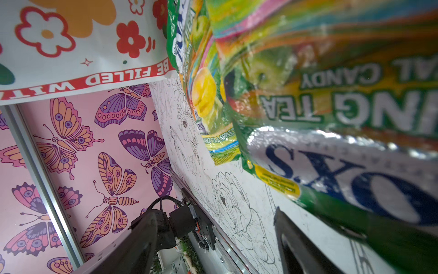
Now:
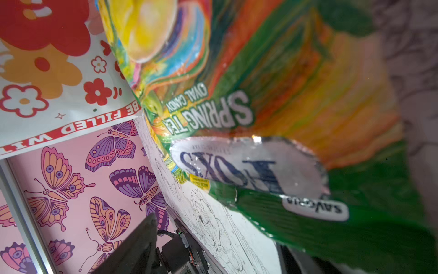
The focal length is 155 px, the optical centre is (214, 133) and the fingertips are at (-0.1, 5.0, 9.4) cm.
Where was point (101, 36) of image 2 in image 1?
out of view
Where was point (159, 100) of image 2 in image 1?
[287, 64]
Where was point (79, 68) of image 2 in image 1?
[114, 2]
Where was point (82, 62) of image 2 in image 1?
out of view
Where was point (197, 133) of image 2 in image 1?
[343, 129]
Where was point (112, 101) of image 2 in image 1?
[144, 54]
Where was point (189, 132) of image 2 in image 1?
[320, 124]
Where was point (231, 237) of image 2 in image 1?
[269, 233]
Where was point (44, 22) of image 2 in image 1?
out of view
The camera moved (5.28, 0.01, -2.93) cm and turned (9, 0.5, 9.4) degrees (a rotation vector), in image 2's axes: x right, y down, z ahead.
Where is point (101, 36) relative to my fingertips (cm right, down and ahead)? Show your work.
Match in image 1: out of view, so can't triangulate
Estimated depth ≈ 19.9 cm
Right of the camera ≈ -14.7 cm
Down from the camera ≈ -11.7 cm
From the fingertips = (right, down, depth) − fingertips = (-14.7, -11.7, 19.9) − (-0.1, 5.0, 9.4) = (-14.6, -16.7, 10.5) cm
Between the fingers? no
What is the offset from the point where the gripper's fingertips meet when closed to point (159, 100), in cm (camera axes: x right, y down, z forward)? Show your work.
Match in image 1: (287, 64)
Lens distortion: small
Corrected for the turn = (287, 64) rotated by (-9, -0.5, -9.4) degrees = (272, 82)
Disparity in x = 272 − 159 = 113 px
Pixels from centre = 272 − 214 = 58 px
Depth = (focal length × move right − pixels from centre × move ahead) / disparity = (155 × 5.28 − 58 × (-2.93)) / 113 = (818.4 − (-169.94)) / 113 = 988.34 / 113 = 8.7 cm
Right of the camera = (x − centre x) × depth / focal length = (159 − 214) × 8.7 / 155 = -3.1 cm
Down from the camera = (y − centre y) × depth / focal length = (100 − 133) × 8.7 / 155 = -1.9 cm
From the fingertips = (right, down, depth) − fingertips = (-3.1, -1.9, 8.7) − (-0.1, 5.0, 9.4) = (-3.0, -6.9, -0.7) cm
Between the fingers? no
